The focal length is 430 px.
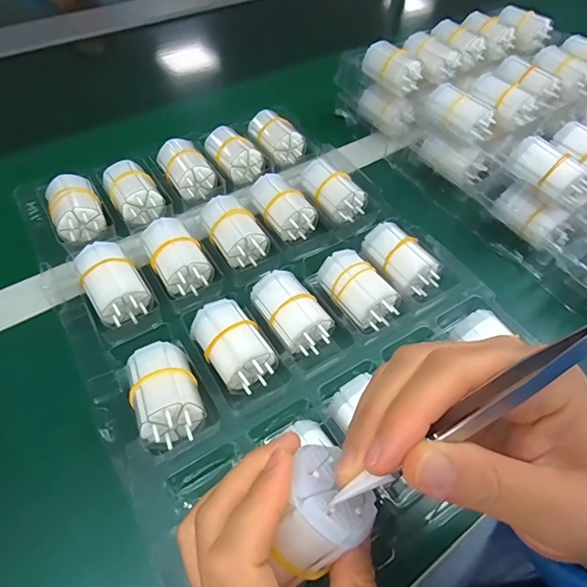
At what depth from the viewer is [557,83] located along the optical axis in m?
0.429

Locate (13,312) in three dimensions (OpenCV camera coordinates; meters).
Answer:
(-0.216, 0.015, 0.335)

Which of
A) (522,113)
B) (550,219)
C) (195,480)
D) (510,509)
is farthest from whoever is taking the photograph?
(522,113)

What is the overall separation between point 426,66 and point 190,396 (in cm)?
40.7

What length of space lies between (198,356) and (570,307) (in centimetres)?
30.1

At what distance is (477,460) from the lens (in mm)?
138

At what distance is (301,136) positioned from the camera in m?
0.439

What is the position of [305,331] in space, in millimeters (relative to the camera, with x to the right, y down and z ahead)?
(9, 26, 299)

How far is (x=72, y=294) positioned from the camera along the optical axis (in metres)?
0.322

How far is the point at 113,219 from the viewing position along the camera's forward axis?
36.7 cm

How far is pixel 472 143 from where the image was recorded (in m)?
0.391

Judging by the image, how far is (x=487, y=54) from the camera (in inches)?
19.14

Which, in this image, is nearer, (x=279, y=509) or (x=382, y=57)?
(x=279, y=509)

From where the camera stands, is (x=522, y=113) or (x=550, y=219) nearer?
(x=550, y=219)

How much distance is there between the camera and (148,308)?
33.0 centimetres

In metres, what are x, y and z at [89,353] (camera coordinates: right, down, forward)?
(-0.136, 0.040, 0.289)

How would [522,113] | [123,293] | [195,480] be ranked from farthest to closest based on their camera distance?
1. [522,113]
2. [123,293]
3. [195,480]

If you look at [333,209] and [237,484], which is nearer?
[237,484]

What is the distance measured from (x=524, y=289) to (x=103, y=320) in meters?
0.350

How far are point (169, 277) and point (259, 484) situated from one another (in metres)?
0.207

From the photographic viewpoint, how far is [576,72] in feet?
1.444

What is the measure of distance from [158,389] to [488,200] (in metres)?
0.327

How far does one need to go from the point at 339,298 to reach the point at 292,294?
0.039m
